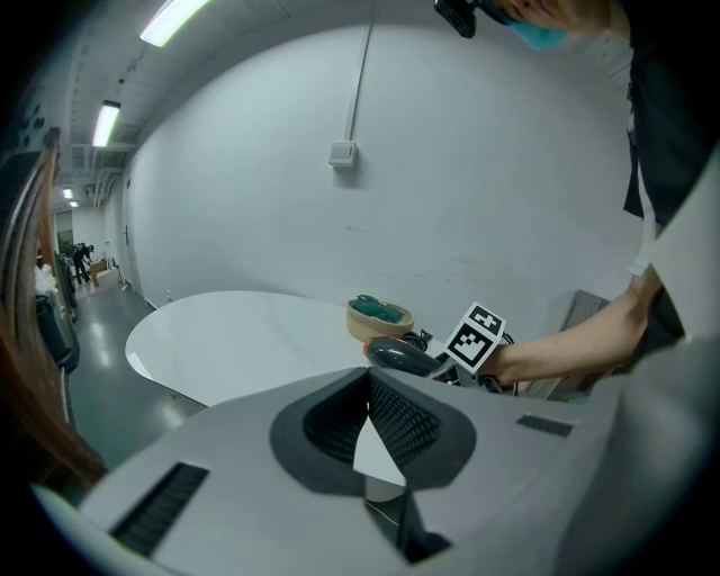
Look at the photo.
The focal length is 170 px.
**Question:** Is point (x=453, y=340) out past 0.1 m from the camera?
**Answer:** Yep.

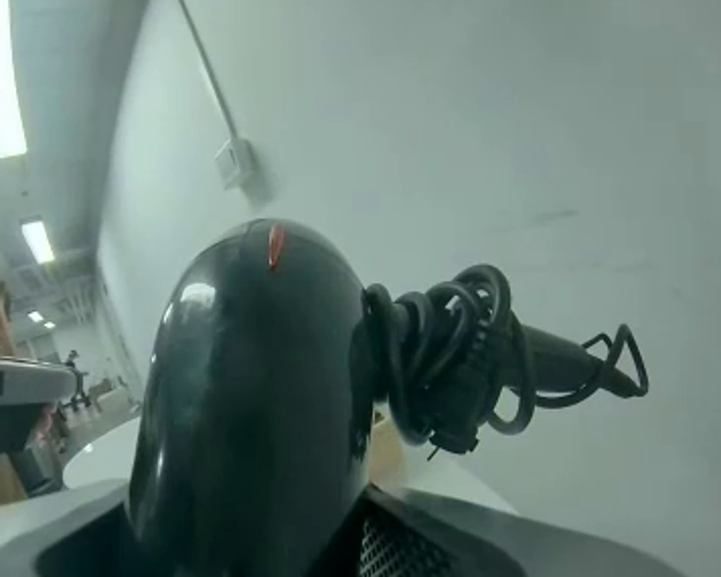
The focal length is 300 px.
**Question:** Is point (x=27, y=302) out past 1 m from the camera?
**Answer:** Yep.

